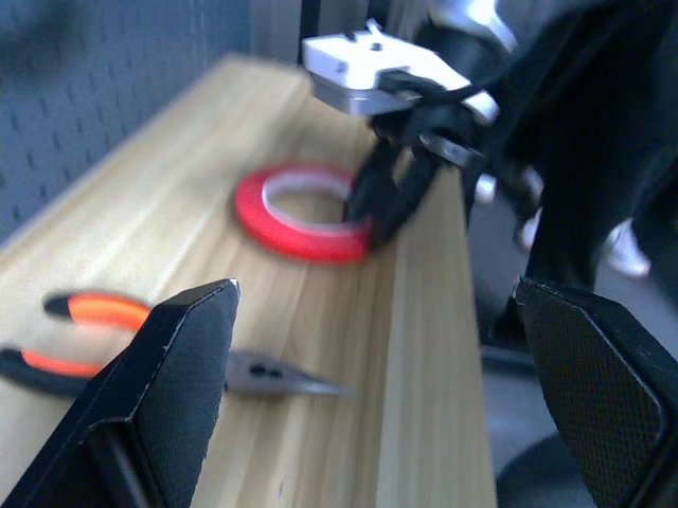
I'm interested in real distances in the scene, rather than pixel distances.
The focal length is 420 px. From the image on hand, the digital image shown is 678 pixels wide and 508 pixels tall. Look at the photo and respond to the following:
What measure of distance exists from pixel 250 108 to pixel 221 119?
0.041 metres

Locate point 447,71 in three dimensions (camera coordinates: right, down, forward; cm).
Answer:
(5.7, -9.8, 21.9)

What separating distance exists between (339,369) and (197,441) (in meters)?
0.156

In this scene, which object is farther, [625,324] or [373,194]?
[373,194]

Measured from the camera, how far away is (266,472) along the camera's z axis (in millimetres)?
184

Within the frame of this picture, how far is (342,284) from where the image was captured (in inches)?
10.66

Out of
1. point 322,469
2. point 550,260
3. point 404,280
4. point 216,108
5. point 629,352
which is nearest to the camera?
point 629,352

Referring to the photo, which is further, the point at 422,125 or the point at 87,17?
the point at 87,17

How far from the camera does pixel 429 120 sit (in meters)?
0.230

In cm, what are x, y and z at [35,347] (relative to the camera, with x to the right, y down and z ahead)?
(-15.1, 4.6, 20.6)

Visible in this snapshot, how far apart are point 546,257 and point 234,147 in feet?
2.436

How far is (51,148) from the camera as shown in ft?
0.940

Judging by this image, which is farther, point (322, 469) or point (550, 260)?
point (550, 260)

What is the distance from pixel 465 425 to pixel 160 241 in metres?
0.214

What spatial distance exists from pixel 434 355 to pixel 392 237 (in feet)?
0.269

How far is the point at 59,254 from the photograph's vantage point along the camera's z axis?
0.831 ft

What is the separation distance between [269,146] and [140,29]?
0.483ft

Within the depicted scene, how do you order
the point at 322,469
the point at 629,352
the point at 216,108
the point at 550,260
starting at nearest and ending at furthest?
the point at 629,352 < the point at 322,469 < the point at 216,108 < the point at 550,260

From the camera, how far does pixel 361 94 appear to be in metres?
0.203

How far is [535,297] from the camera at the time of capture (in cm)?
9.7

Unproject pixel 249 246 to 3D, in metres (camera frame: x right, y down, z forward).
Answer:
(-0.060, -0.007, 0.283)

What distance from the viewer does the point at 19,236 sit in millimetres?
258

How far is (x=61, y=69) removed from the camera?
28.3 cm
